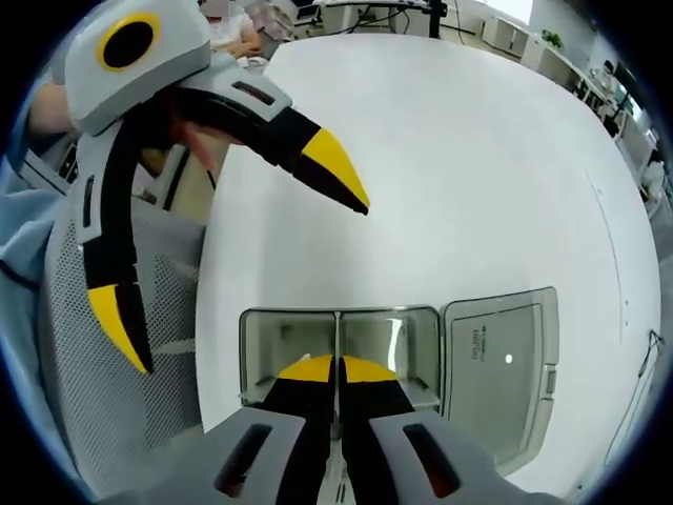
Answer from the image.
point (468, 210) vs the plastic box located at (249, 348) closest: plastic box located at (249, 348)
point (259, 230) camera distance (inches): 7.5
depth reading for point (414, 78) (inches): 9.6
estimated depth of point (237, 79) (inches): 3.2
point (359, 66) camera depth (inches): 10.5
point (446, 387) z distance from camera (inches): 4.1
camera range to point (176, 164) (inches): 49.1
